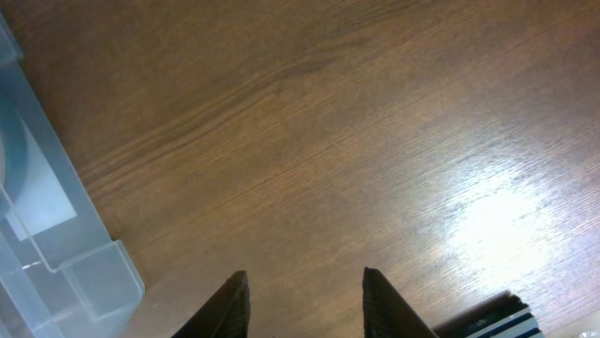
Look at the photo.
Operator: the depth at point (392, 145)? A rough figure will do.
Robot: About 33cm.
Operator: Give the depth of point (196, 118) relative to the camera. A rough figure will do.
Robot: About 32cm.
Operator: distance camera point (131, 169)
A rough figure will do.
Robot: About 33cm.
